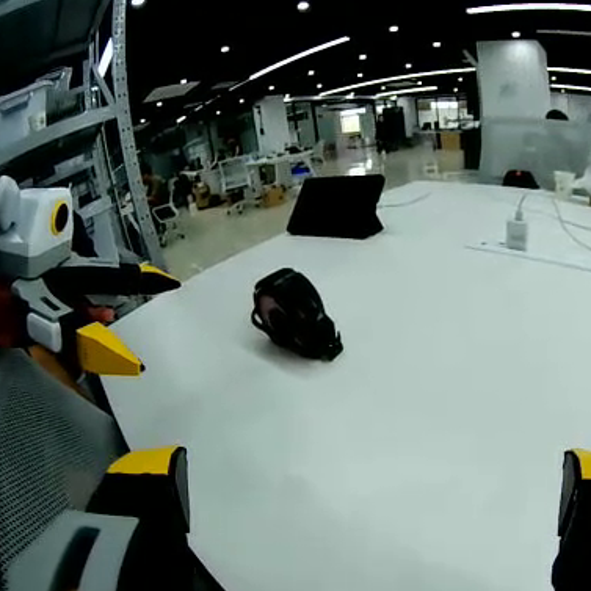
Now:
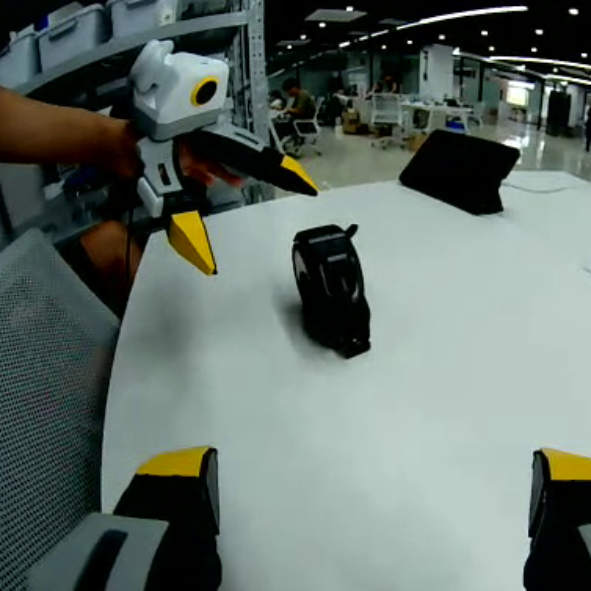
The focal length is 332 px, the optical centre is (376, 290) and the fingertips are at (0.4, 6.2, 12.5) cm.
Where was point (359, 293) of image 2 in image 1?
[321, 312]
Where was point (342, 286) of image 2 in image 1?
[312, 305]
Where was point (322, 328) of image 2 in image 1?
[307, 343]
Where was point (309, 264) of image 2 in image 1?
[280, 299]
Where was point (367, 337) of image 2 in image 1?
[338, 340]
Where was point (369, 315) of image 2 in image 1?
[333, 325]
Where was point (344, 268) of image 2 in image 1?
[308, 293]
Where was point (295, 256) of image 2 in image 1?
[261, 301]
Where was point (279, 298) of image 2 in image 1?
[249, 344]
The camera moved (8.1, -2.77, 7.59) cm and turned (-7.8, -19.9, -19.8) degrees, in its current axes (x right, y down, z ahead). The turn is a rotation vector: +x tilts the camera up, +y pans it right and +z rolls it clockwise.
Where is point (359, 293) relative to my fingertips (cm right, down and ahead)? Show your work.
Match in image 1: (321, 312)
Lens distortion: small
With the camera's turn undone = (321, 312) rotated by (7.8, 19.9, 19.8) degrees = (439, 267)
Shift in x = 439 - 359 = 80 px
Pixels from centre = 439 - 376 = 63 px
Depth = (focal length × move right - pixels from centre × move ahead) / shift = (332 × 8.1 - 63 × 7.59) / 80 = (2689.2 - 478.17) / 80 = 2211.03 / 80 = 27.6 cm
Right of the camera = (x - centre x) × depth / focal length = (359 - 376) × 27.6 / 332 = -1.4 cm
Down from the camera = (y - centre y) × depth / focal length = (293 - 290) × 27.6 / 332 = 0.2 cm
From the fingertips = (right, down, depth) - fingertips = (-1.4, 0.2, 27.6) - (0.4, 6.2, 12.5) = (-1.8, -6.0, 15.1) cm
Between the fingers? no
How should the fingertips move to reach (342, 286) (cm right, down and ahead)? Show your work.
Match in image 1: (312, 305)
Lens distortion: small
With the camera's turn undone = (312, 305) rotated by (7.8, 19.9, 19.8) degrees = (433, 258)
Shift in x = 433 - 342 = 91 px
Pixels from centre = 433 - 376 = 57 px
Depth = (focal length × move right - pixels from centre × move ahead) / shift = (332 × 8.1 - 57 × 7.59) / 91 = (2689.2 - 432.63) / 91 = 2256.57 / 91 = 24.8 cm
Right of the camera = (x - centre x) × depth / focal length = (342 - 376) × 24.8 / 332 = -2.5 cm
Down from the camera = (y - centre y) × depth / focal length = (286 - 290) × 24.8 / 332 = -0.3 cm
From the fingertips = (right, down, depth) - fingertips = (-2.5, -0.3, 24.8) - (0.4, 6.2, 12.5) = (-2.9, -6.5, 12.3) cm
Between the fingers? no
